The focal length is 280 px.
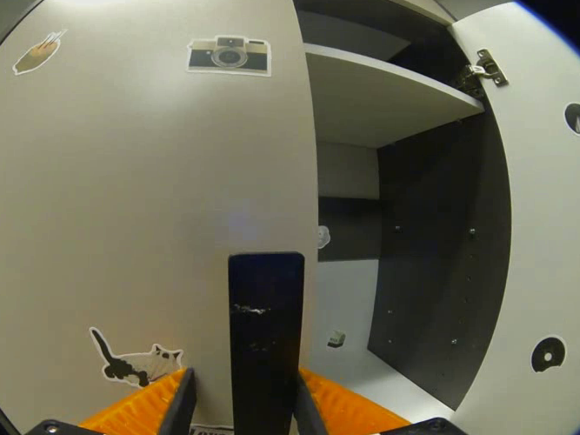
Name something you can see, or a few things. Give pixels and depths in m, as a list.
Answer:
- pale shelf (382, 95): 0.253 m
- cabinet (434, 247): 0.339 m
- dark vertical handle (265, 351): 0.102 m
- cat sticker (137, 362): 0.116 m

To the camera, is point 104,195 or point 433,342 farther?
point 433,342

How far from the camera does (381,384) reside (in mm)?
341

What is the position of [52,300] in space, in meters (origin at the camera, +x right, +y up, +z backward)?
(-0.125, -0.047, -0.102)

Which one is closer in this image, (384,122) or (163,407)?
(163,407)

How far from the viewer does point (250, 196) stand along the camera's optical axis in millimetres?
138

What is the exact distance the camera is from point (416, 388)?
1.034 ft

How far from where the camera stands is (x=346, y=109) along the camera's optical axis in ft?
0.978

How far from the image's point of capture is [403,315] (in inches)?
15.16

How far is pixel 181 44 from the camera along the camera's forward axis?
0.127m

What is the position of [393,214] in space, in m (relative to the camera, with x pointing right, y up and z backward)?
(0.166, 0.009, -0.425)

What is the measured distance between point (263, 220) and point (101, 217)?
82 millimetres

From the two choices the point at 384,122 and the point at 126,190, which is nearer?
the point at 126,190

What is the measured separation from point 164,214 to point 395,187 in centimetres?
37.6

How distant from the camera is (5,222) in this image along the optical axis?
9.2 cm

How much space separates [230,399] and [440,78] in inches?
17.50

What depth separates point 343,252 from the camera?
440mm

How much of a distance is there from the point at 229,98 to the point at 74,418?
255 mm
